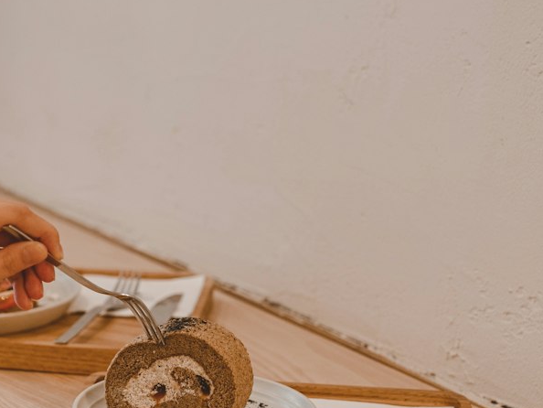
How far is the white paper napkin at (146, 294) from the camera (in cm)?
144.6
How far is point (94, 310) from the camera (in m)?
1.354
